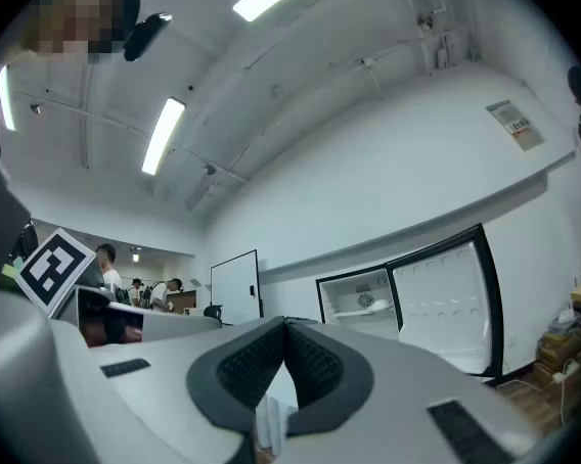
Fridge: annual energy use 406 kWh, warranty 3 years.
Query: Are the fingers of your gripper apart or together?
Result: Nearly or fully closed
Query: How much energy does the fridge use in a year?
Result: The fridge uses 406 kWh a year.
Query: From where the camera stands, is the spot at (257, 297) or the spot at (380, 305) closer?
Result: The spot at (380, 305), by the look of it.
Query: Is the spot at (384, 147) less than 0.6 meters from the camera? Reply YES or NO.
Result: NO.
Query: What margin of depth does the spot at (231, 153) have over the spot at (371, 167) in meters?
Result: Close to 0.9 meters.
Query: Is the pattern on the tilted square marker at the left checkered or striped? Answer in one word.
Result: Checkered
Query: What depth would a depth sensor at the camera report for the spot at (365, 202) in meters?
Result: About 1.3 meters.
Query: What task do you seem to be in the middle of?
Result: Something involving the open fridge
